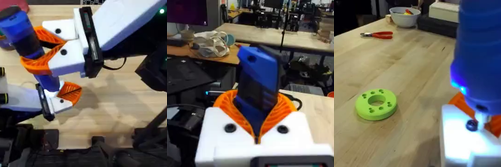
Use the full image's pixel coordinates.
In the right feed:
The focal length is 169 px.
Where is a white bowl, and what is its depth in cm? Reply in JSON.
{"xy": [404, 16], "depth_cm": 78.2}
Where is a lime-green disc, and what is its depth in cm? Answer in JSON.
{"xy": [376, 104], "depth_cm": 38.9}
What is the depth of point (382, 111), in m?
0.350
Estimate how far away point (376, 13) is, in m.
2.427
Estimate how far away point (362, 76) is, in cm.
47.5
